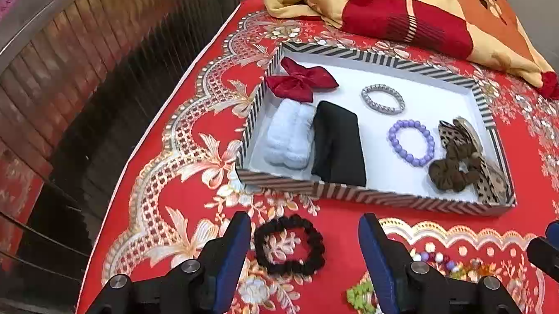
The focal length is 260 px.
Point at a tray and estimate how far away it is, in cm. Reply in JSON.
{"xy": [436, 95], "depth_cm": 35.9}
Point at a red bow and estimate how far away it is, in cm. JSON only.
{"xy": [296, 86], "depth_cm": 30.4}
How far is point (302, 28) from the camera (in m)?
0.44
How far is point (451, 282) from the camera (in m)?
0.07
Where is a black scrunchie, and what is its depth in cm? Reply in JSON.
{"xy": [314, 262], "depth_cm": 21.9}
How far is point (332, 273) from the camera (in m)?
0.22
